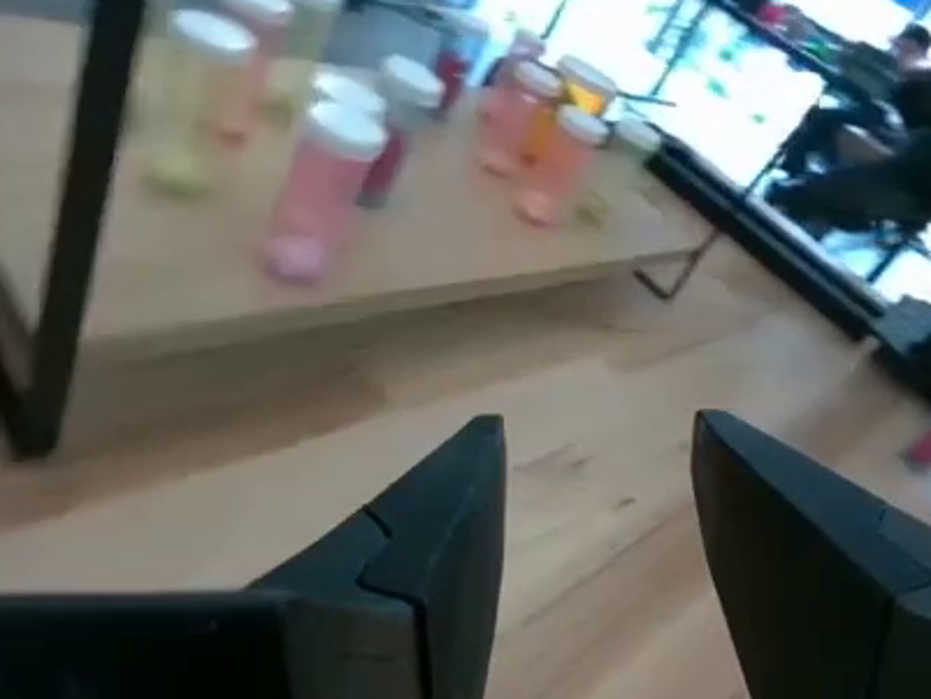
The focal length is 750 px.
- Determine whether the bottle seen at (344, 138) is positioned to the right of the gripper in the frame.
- no
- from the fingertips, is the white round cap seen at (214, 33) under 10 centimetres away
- no
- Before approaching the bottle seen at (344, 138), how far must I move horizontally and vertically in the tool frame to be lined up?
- left: 7.1 centimetres, up: 2.6 centimetres
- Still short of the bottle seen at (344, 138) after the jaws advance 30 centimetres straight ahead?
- no
